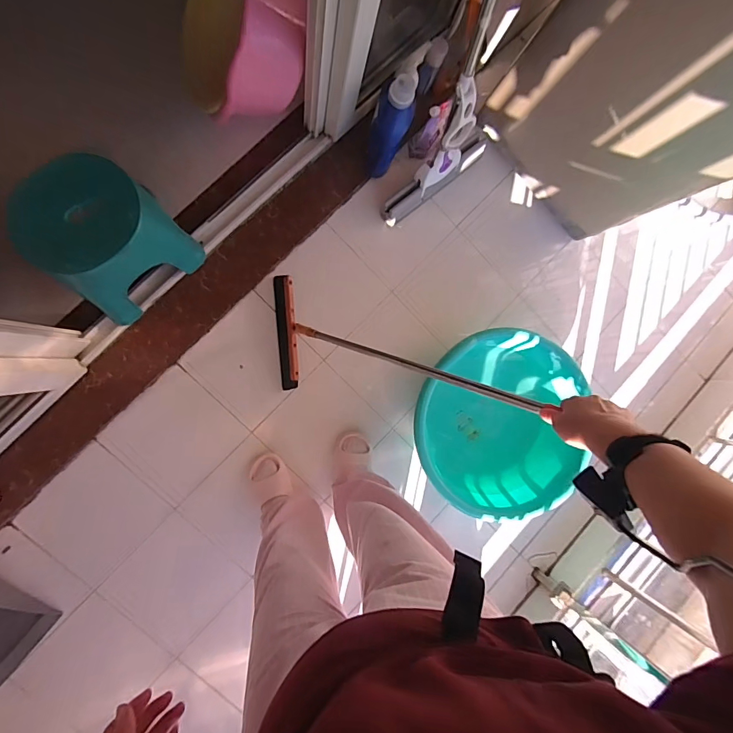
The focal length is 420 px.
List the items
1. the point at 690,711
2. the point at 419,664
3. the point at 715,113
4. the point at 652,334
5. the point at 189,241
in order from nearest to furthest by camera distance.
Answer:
the point at 690,711 → the point at 419,664 → the point at 715,113 → the point at 189,241 → the point at 652,334

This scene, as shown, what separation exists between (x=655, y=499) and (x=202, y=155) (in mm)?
1260

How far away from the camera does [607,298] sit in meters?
1.44

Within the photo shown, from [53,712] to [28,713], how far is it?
6.1 cm

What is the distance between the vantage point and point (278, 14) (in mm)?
893

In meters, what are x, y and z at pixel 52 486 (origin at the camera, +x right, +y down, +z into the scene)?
(-0.855, 0.326, 1.148)

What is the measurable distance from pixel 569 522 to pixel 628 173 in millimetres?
1057

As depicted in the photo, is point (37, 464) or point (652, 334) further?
point (652, 334)

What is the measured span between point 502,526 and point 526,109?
4.027 ft

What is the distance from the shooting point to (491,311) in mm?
1388

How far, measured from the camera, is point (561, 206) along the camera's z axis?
51.76 inches

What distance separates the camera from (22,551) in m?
1.14

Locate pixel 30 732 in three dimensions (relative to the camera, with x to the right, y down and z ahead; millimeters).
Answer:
(-914, 996, 1146)

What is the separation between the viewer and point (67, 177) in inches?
34.01

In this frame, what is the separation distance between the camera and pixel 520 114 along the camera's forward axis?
1138 mm

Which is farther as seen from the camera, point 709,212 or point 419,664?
point 709,212

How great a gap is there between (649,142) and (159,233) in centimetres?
113.8

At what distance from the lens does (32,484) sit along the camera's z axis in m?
1.13

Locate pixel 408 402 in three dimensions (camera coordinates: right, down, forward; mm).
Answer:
(129, 110, 1285)

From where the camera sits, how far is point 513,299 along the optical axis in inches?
54.78

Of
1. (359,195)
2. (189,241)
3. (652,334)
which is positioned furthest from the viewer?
(652,334)

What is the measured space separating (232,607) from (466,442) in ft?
2.82

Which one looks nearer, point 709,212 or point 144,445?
point 144,445
